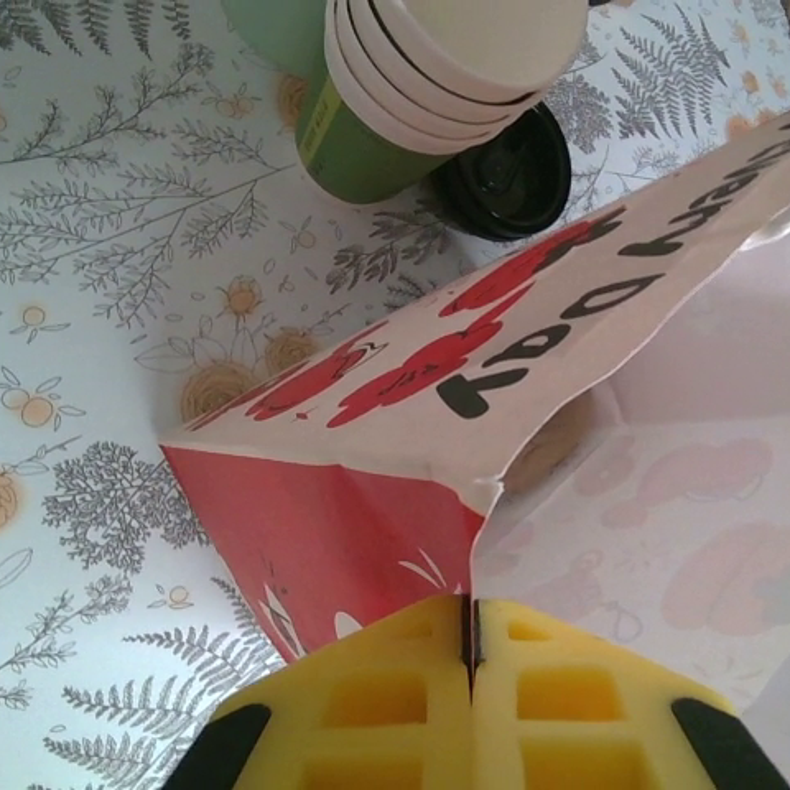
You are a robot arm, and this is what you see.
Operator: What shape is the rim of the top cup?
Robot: Round
Operator: to reach the point at (x=504, y=173) the gripper should move how much each direction in its frame
Measure in meters. No need to be exact. Number only. Count left and up and forward as positive.
Robot: [-0.02, +0.02, +0.34]
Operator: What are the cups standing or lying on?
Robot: A white surface with a plant pattern
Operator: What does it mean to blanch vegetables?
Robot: Boil briefly, then cool in ice water
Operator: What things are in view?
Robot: A paper bag, stacked paper cups, something round and black, and a patterned table covering are in view, along with yellow gripper fingers.
